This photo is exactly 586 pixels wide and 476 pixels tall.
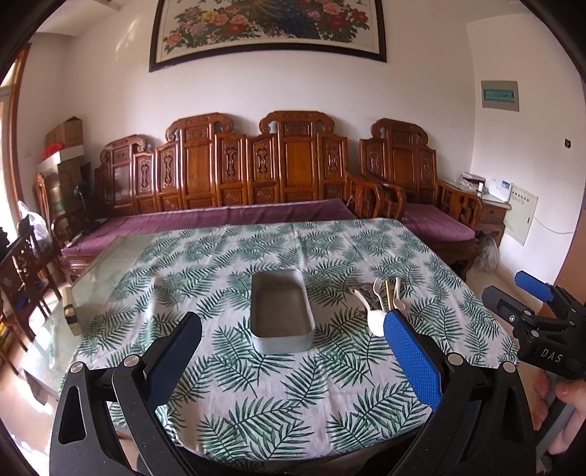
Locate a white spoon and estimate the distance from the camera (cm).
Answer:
[374, 321], 42.7 cm

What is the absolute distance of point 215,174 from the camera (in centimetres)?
143.5

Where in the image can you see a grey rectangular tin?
(281, 311)

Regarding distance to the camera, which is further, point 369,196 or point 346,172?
point 346,172

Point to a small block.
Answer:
[70,311]

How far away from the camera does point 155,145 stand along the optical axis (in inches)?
53.28

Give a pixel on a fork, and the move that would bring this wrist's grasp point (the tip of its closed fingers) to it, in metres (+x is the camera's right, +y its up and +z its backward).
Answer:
(378, 291), offset (0.225, -0.076, -0.421)

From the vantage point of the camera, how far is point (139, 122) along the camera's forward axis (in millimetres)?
1243

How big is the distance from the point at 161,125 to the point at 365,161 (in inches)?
61.06

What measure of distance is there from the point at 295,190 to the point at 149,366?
4.969ft

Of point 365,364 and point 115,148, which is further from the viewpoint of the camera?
point 115,148

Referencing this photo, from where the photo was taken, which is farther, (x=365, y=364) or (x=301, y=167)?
(x=301, y=167)

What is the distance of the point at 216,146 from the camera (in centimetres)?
137.8

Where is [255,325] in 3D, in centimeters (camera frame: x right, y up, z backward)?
(-8.1, -16.4, -45.9)

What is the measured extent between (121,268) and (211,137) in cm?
110.9

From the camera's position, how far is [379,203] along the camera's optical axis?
39.67 inches

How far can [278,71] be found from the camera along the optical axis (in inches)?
47.46

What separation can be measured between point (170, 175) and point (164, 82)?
0.77 meters

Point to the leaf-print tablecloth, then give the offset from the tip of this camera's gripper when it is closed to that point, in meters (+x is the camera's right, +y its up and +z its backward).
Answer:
(234, 370), offset (-0.106, -0.188, -0.232)

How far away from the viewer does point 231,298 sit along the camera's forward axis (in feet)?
1.76

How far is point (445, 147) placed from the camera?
1.49 meters

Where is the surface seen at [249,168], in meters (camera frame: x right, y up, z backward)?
(-0.290, 0.548, -1.444)
